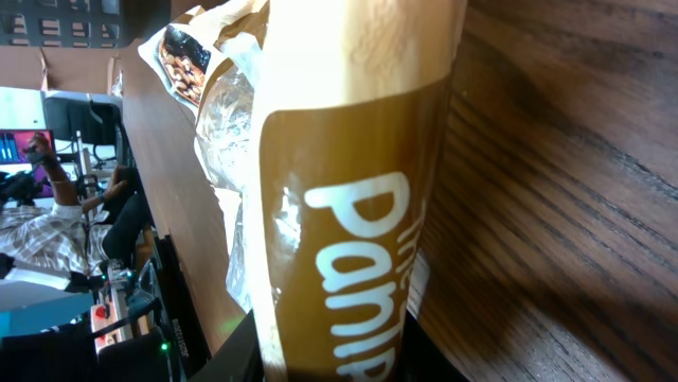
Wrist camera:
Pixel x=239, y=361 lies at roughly 0.066 m from the camera.
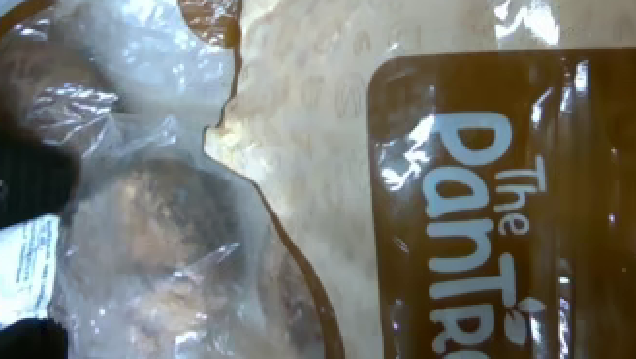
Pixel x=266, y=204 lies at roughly 0.125 m from the camera.
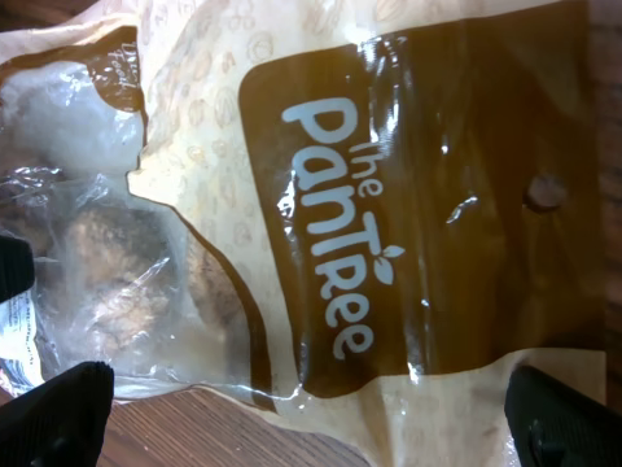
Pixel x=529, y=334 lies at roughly 0.090 m from the camera.
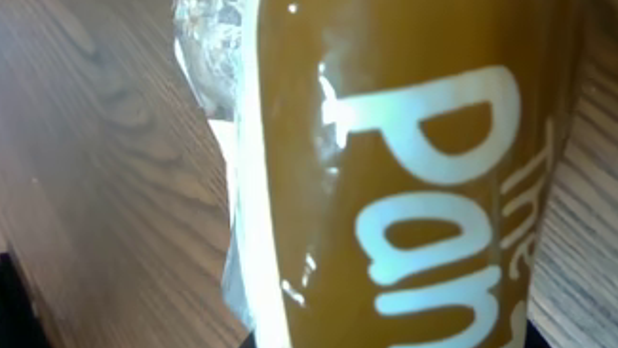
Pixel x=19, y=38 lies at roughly 0.446 m from the camera.
